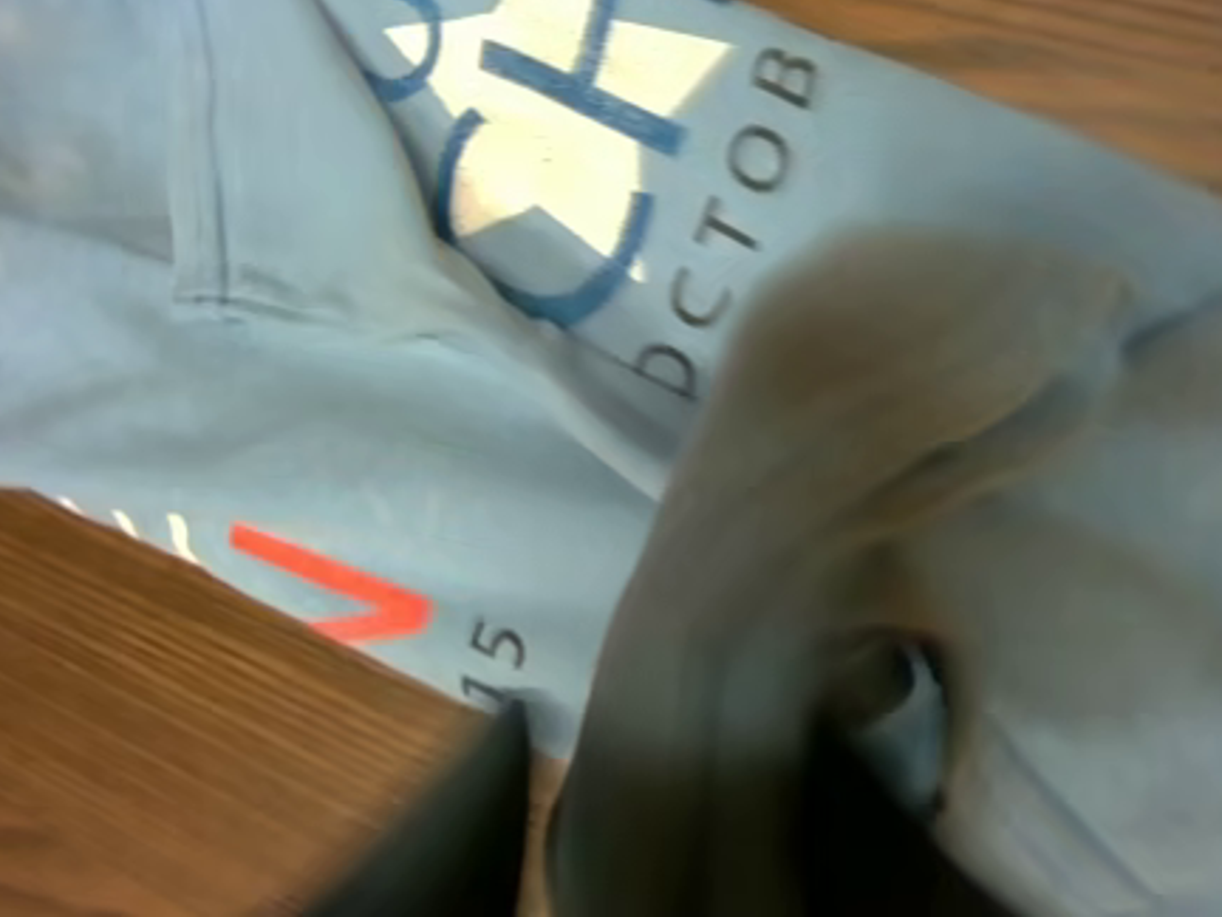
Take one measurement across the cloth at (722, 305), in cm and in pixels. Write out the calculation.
Actual size ≈ 18.0 cm
Opposite edges: (548, 745), (828, 40)
Size in the image = √((828 - 548)² + (745 - 40)²) = 759 px
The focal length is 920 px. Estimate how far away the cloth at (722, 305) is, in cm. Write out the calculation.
Distance from the camera = focal length · actual size / size in the image = 920 · 18.0 / 759 = 21.8 cm
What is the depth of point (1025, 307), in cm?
19.4
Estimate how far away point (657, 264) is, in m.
0.22
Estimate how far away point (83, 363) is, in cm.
23.2
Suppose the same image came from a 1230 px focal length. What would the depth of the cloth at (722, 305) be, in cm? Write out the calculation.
Distance from the camera = focal length · actual size / size in the image = 1230 · 18.0 / 759 = 29.2 cm
